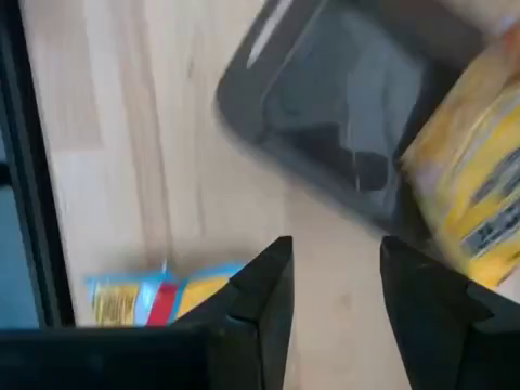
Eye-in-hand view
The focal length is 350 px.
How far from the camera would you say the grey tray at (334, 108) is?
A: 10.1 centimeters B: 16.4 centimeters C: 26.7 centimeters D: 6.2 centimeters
C: 26.7 centimeters
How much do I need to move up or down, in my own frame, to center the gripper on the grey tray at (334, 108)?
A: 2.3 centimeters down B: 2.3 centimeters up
B: 2.3 centimeters up
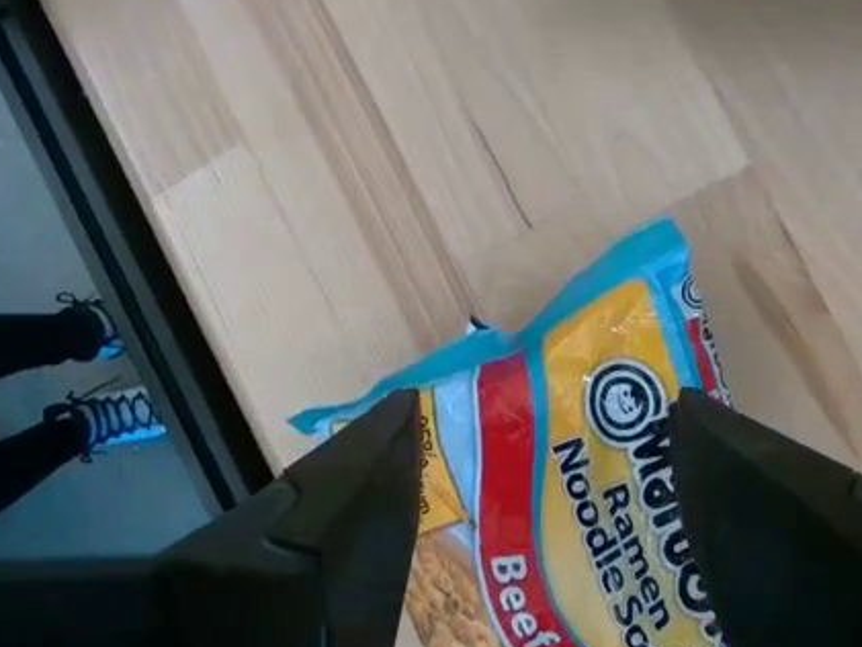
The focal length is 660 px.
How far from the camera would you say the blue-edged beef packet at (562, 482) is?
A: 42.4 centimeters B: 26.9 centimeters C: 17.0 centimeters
C: 17.0 centimeters
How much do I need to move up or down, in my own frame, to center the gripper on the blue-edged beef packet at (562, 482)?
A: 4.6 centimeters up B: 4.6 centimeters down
B: 4.6 centimeters down
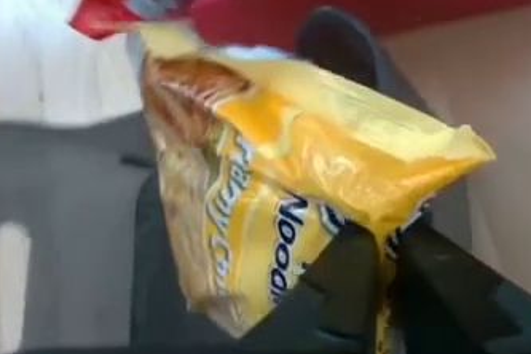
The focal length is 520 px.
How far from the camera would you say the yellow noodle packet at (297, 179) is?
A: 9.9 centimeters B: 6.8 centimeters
A: 9.9 centimeters
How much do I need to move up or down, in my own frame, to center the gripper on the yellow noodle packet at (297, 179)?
1.6 centimeters up
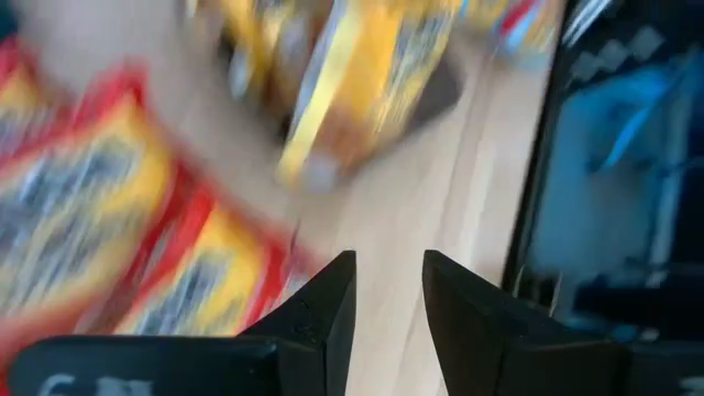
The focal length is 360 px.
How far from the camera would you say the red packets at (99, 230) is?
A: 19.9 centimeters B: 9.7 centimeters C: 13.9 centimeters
C: 13.9 centimeters
